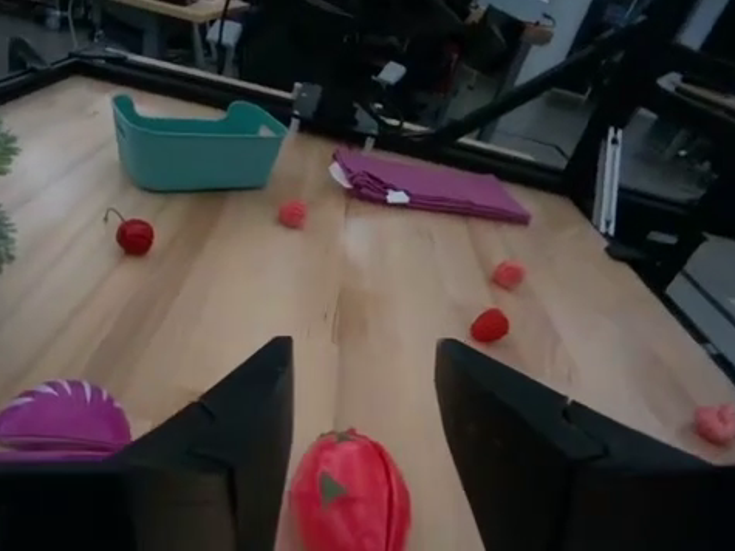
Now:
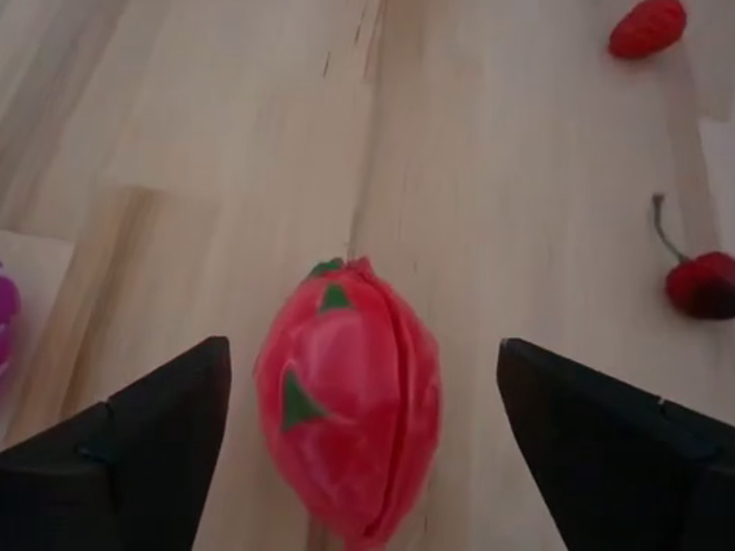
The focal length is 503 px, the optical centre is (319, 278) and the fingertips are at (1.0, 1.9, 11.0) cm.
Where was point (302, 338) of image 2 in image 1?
[328, 457]
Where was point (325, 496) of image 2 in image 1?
[348, 544]
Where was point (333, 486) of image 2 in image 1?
[352, 538]
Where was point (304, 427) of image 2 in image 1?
[335, 503]
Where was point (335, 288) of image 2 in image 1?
[342, 436]
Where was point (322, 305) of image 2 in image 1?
[338, 441]
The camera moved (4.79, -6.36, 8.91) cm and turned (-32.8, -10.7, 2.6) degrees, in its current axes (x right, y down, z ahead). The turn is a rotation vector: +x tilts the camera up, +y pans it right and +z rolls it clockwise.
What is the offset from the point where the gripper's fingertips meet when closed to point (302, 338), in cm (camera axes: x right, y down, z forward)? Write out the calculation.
Match in image 1: (328, 457)
Lens distortion: small
Without the rotation = (328, 457) rotated by (32.8, 10.7, -2.6) degrees = (426, 157)
Parallax in y = 157 - 338 = -181 px
Pixels from centre = 157 - 278 = -121 px
Depth = (focal length × move down - pixels from centre × move ahead) / parallax = (503 × (-6.36) - (-121) × 8.91) / (-181) = (-3199.08 - (-1078.11)) / (-181) = -2120.97 / (-181) = 11.7 cm
Right of the camera = (x - centre x) × depth / focal length = (302 - 319) × 11.7 / 503 = -0.4 cm
Down from the camera = (y - centre y) × depth / focal length = (338 - 278) × 11.7 / 503 = 1.4 cm
From the fingertips = (right, down, depth) - fingertips = (-0.4, 1.4, 11.7) - (1.0, 1.9, 11.0) = (-1.4, -0.5, 0.7) cm
Is that point where the fingertips would close? maybe
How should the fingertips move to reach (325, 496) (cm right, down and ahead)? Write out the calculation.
Match in image 1: (348, 544)
Lens distortion: small
Without the rotation = (348, 544) rotated by (32.8, 10.7, -2.6) degrees = (443, 233)
Parallax in y = 233 - 496 = -263 px
Pixels from centre = 233 - 278 = -45 px
Depth = (focal length × move down - pixels from centre × move ahead) / parallax = (503 × (-6.36) - (-45) × 8.91) / (-263) = (-3199.08 - (-400.95)) / (-263) = -2798.13 / (-263) = 10.6 cm
Right of the camera = (x - centre x) × depth / focal length = (325 - 319) × 10.6 / 503 = 0.1 cm
Down from the camera = (y - centre y) × depth / focal length = (496 - 278) × 10.6 / 503 = 4.6 cm
From the fingertips = (right, down, depth) - fingertips = (0.1, 4.6, 10.6) - (1.0, 1.9, 11.0) = (-0.9, 2.7, -0.4) cm
Is that point where the fingertips would close? no
